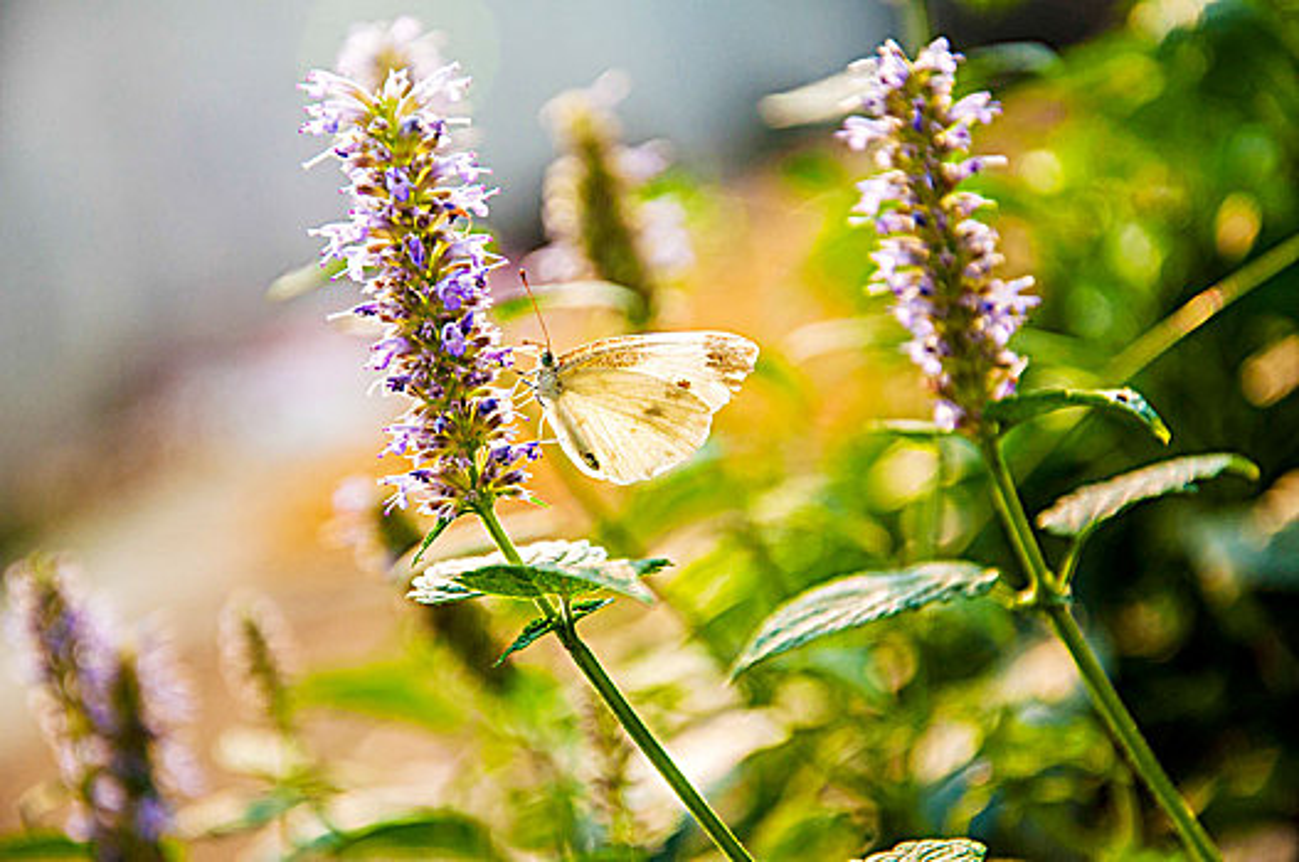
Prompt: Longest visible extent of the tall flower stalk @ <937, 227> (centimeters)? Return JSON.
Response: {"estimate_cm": 5.3}

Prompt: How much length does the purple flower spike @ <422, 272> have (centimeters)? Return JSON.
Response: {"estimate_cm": 6.0}

